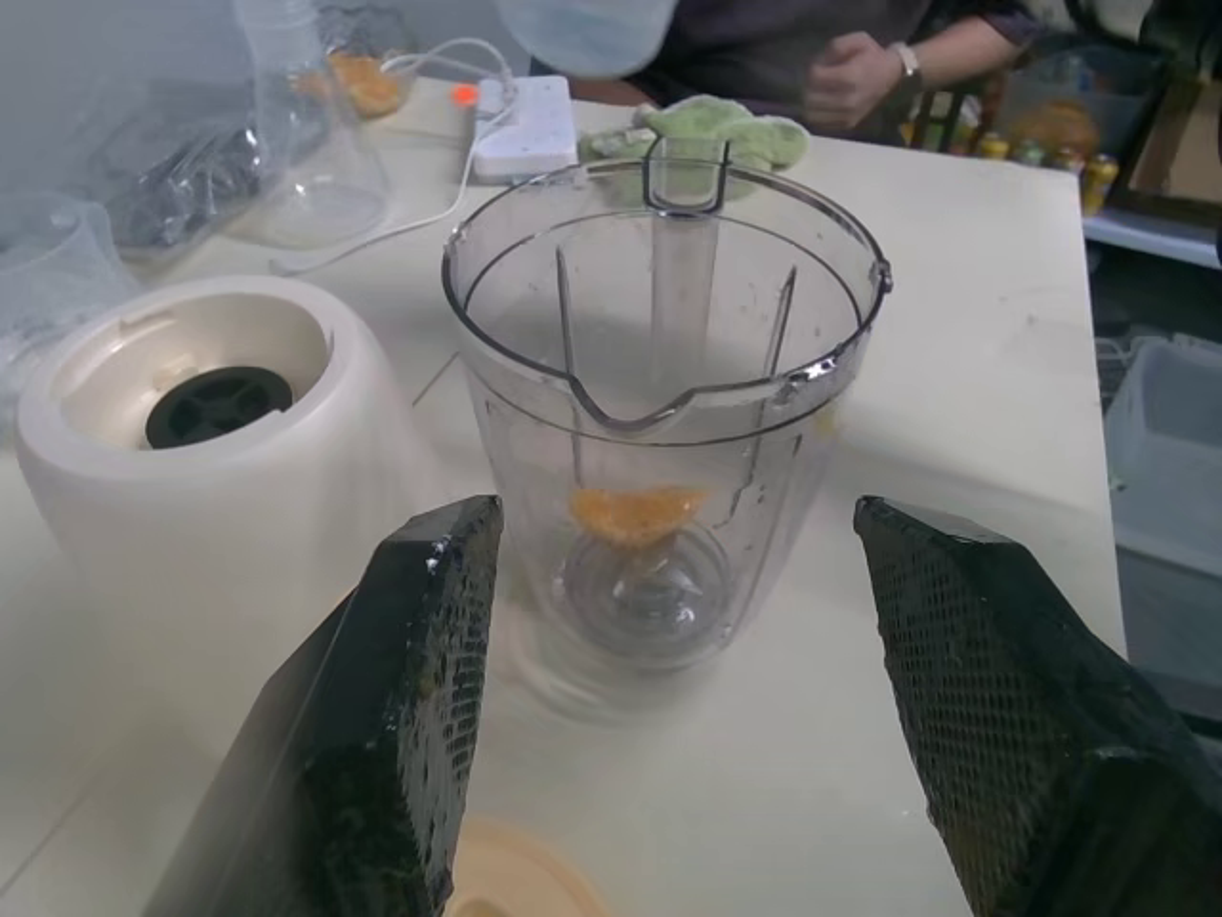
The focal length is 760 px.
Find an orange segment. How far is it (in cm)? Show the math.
Location: (634, 520)
Opposite edges: (577, 520), (694, 517)
Apparent span = √((694 - 577)² + (520 - 517)²) = 117 px
True span ≈ 3.4 cm
Distance = focal length · true span / apparent span = 760 · 3.4 / 117 = 22.1 cm
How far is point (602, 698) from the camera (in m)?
0.312
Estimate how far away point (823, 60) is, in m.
0.847
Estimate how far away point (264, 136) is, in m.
0.528
